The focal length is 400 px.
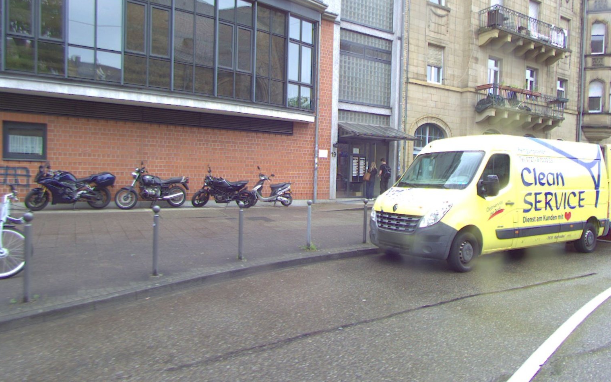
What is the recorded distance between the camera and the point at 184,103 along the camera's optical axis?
12.8 metres

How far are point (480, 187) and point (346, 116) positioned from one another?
10.5 m

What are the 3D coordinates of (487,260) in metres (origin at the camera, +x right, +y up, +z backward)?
(3.37, -1.23, -7.33)

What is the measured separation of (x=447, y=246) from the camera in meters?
6.64

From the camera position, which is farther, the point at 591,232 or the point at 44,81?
the point at 44,81

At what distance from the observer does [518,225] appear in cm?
751

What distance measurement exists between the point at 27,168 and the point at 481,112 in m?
18.7

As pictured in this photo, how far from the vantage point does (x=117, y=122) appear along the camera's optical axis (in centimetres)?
1212

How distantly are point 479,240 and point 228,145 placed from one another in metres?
9.33

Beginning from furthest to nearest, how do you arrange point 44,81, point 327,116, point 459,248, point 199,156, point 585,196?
point 327,116 → point 199,156 → point 44,81 → point 585,196 → point 459,248

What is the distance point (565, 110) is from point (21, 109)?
2825 cm

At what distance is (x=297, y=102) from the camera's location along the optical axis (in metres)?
14.6

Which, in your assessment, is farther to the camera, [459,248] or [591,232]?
[591,232]

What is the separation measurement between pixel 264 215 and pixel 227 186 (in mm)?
2614

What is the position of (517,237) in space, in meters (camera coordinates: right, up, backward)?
(4.10, -0.86, -7.62)

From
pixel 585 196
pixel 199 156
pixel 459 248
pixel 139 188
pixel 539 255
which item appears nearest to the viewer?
pixel 459 248

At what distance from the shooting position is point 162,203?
12258 mm

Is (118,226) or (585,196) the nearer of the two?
(118,226)

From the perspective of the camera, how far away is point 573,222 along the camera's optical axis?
862 cm

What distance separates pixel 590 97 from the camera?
27.8m

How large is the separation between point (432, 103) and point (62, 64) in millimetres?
15070

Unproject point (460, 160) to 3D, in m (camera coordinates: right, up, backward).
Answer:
(3.41, 0.65, -8.67)

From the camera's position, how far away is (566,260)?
8.24 meters
